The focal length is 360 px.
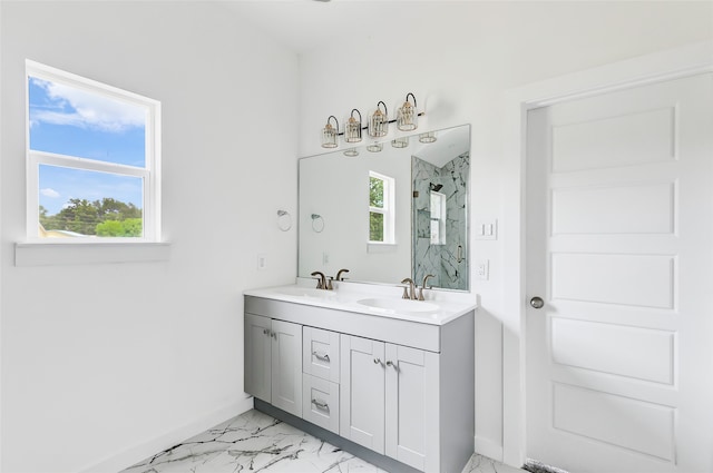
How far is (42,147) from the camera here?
69.5 inches

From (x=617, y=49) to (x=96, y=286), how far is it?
2892 mm

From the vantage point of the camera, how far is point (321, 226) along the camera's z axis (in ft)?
9.53

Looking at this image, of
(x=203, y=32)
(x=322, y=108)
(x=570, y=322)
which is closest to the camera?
(x=570, y=322)

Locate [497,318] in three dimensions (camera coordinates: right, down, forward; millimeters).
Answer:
(812, 475, 2061)

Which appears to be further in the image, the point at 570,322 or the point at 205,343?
the point at 205,343

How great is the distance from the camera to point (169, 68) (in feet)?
7.20

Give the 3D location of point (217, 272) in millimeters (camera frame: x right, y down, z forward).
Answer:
(-954, 245, 2461)

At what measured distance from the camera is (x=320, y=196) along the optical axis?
2.91 m

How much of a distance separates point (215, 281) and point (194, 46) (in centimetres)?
155

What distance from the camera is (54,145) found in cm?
180

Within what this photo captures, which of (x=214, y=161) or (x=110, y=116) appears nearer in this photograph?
(x=110, y=116)

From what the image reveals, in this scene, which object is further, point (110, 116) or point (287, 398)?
point (287, 398)

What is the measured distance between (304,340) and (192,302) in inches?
30.1

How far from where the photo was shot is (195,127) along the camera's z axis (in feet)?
7.64

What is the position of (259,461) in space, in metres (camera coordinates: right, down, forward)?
(-0.55, 1.27, 2.02)

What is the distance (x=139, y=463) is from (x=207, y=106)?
2.20 meters

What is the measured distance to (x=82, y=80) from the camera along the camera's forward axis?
6.08ft

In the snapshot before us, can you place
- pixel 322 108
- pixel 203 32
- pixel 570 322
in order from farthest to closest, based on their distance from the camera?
pixel 322 108 → pixel 203 32 → pixel 570 322

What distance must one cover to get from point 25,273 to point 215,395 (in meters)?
1.34

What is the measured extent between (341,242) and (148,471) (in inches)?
71.1

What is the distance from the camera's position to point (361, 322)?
201 cm

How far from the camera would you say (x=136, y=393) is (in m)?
2.03
